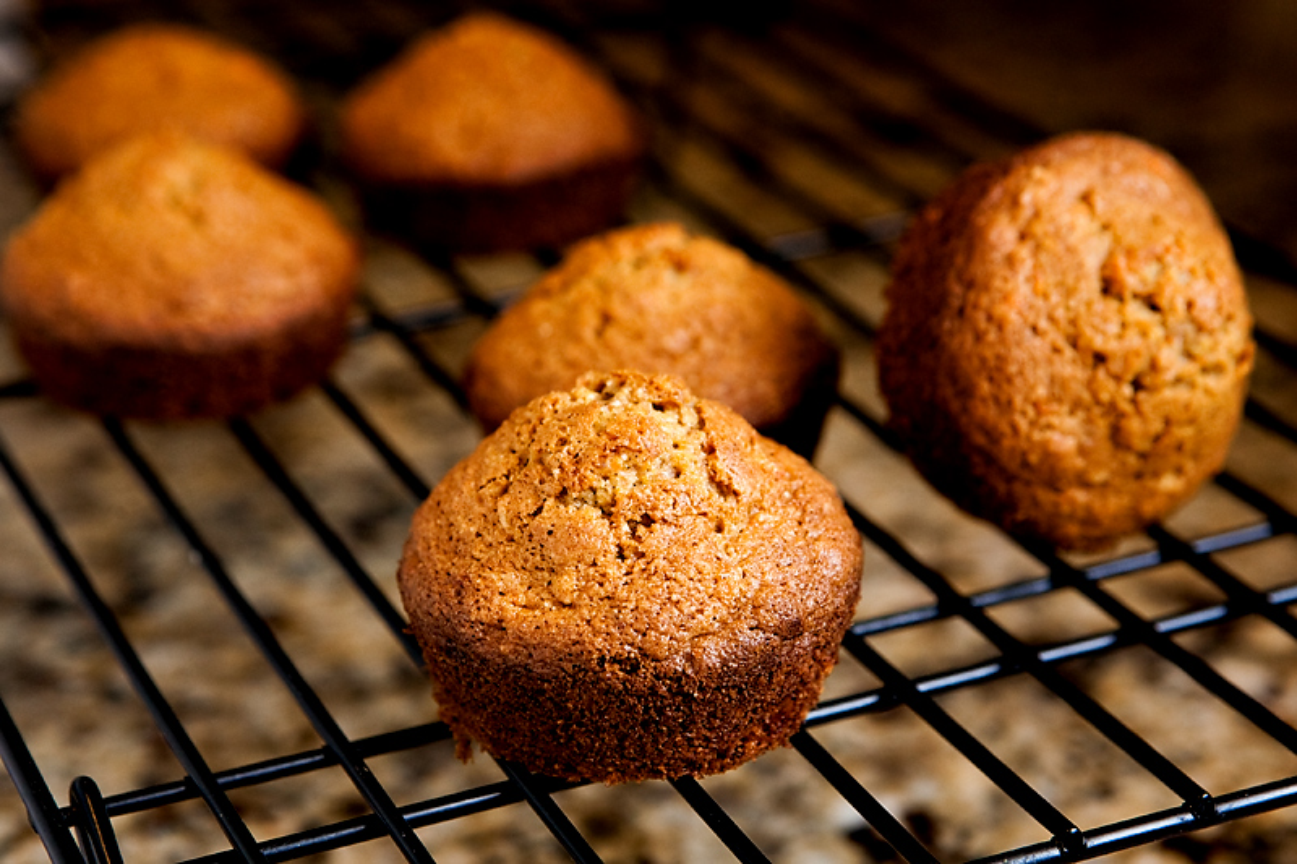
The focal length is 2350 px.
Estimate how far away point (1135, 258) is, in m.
0.409
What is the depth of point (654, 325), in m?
0.437
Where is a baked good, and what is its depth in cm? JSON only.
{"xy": [629, 584], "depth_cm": 36.2}
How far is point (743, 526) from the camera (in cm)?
37.0
